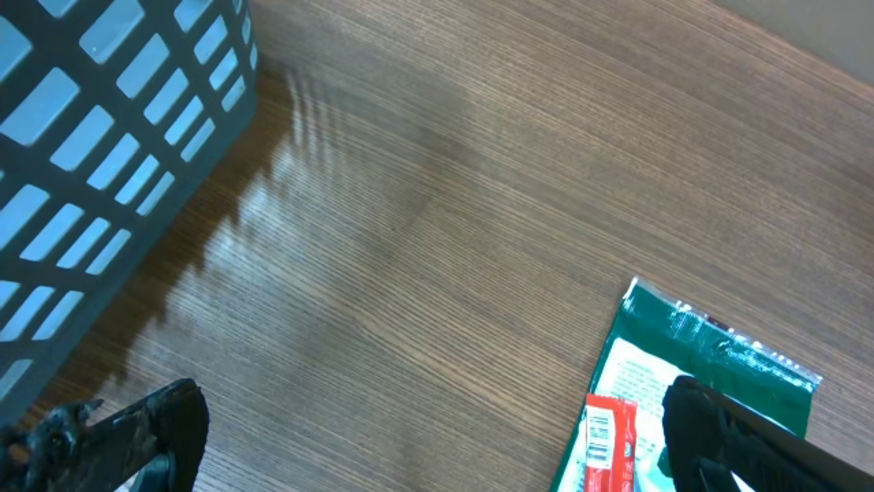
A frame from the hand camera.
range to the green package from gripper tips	25.3cm
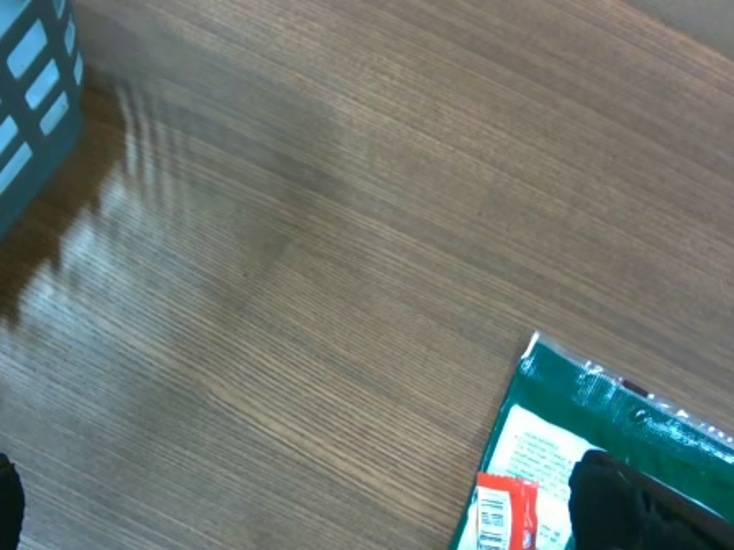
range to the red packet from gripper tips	22.4cm
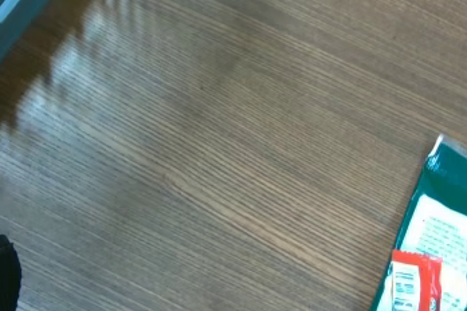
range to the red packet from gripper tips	22.4cm
